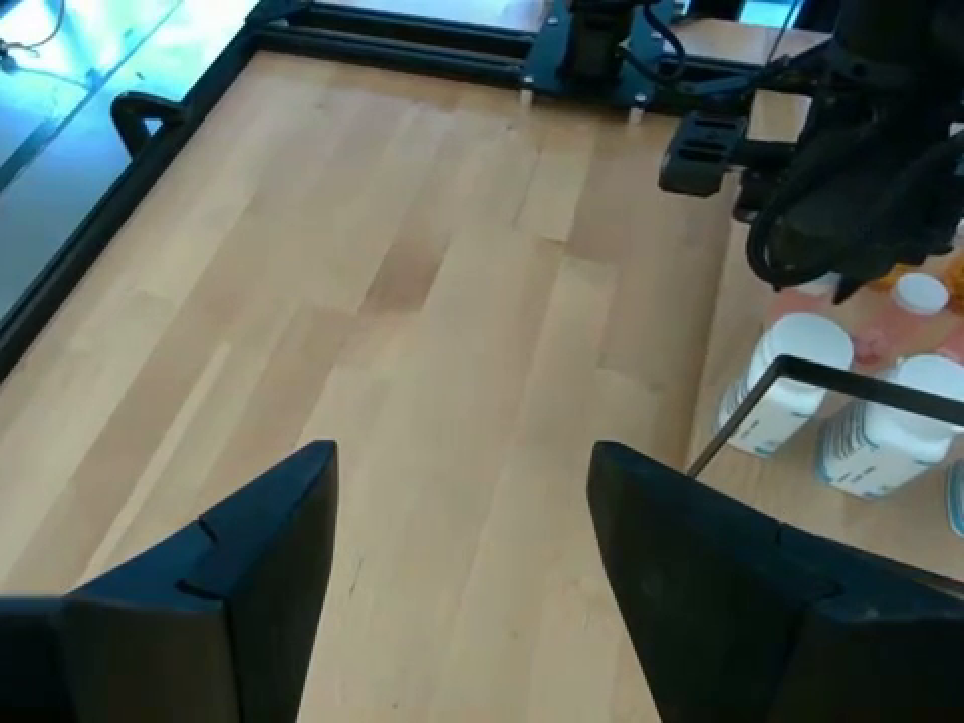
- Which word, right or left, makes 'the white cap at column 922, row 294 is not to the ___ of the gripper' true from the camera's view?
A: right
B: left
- B
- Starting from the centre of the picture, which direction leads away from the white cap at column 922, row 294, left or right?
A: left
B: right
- A
